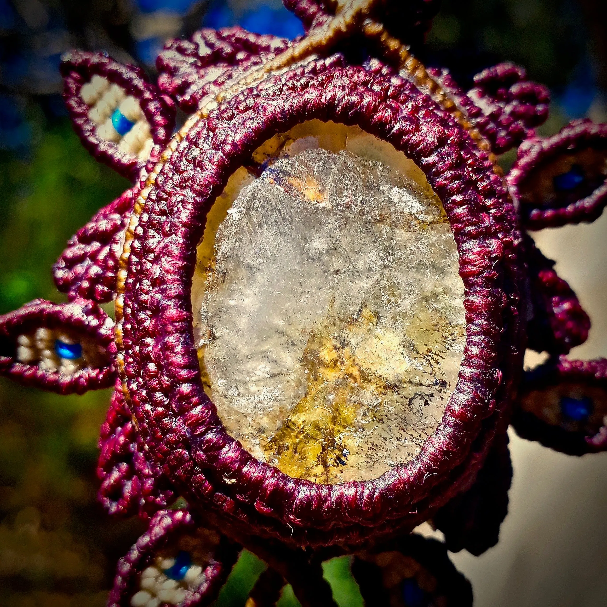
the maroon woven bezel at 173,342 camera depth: 5.8 cm
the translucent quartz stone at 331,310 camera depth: 6.1 cm
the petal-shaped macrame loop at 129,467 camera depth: 6.9 cm
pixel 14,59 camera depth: 8.5 cm
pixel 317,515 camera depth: 5.7 cm
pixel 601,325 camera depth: 8.9 cm
